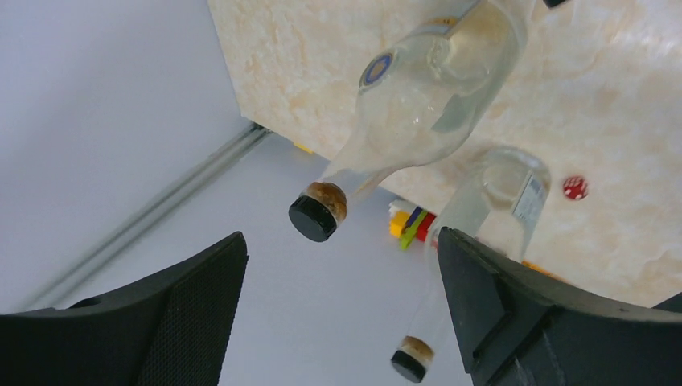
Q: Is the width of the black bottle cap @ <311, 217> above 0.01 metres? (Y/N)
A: Y
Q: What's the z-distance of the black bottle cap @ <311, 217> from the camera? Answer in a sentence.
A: The estimated depth of the black bottle cap @ <311, 217> from the camera is 7.4 inches.
